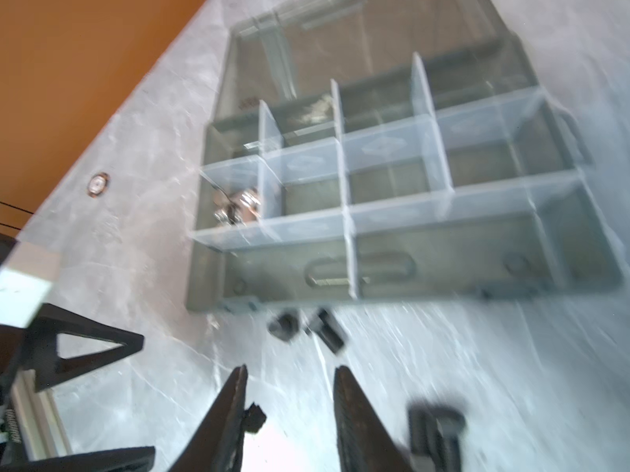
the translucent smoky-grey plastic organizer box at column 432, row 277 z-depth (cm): 23
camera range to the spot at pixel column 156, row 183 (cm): 35
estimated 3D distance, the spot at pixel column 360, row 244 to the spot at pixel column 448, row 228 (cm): 7
